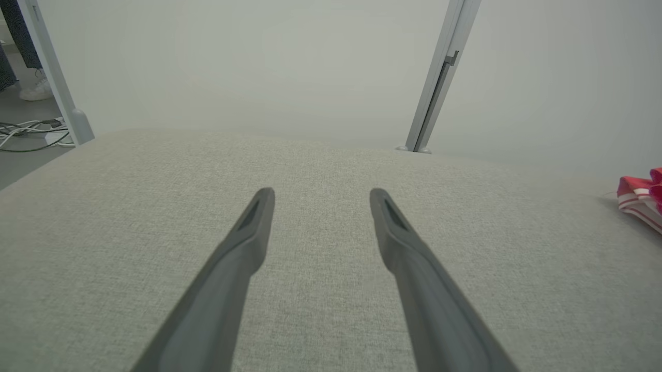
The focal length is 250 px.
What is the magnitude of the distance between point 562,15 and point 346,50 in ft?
1.637

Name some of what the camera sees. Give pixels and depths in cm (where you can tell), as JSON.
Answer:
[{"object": "garment", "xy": [641, 199]}, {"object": "floor", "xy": [28, 162]}, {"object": "frame leg", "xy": [62, 93], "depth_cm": 72.8}]

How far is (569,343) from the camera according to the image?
0.178 metres

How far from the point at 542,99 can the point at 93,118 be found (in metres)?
1.317

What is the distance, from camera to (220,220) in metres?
0.246

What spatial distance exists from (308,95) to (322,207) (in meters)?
0.484

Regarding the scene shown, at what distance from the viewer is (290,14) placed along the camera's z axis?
57.9 centimetres

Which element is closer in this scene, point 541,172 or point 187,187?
point 187,187

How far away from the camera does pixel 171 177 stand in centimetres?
30.1

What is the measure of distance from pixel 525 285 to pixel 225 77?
735mm

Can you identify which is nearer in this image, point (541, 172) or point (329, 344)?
point (329, 344)

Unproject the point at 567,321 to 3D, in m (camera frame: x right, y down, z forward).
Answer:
(0.189, 0.116, 0.191)

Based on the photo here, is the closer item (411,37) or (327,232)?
(327,232)

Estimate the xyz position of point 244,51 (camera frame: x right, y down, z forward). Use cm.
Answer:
(-21.5, -31.7, 62.9)

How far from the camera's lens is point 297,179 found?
1.043ft

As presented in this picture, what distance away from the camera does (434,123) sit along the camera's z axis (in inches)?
28.10

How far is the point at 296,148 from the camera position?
41.2 cm

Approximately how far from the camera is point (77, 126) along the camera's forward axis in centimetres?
79.1
